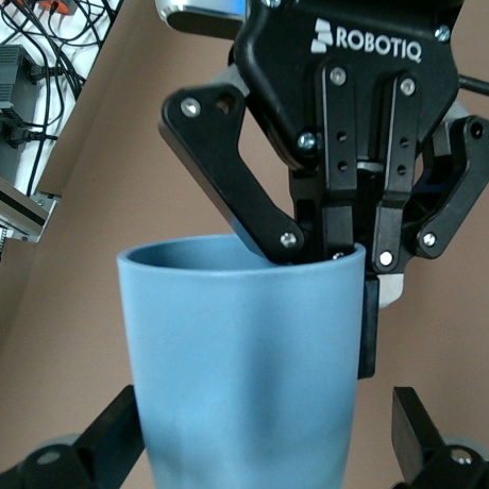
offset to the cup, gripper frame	0.5 centimeters to the left, then 3.3 centimeters up, then 4.9 centimeters back
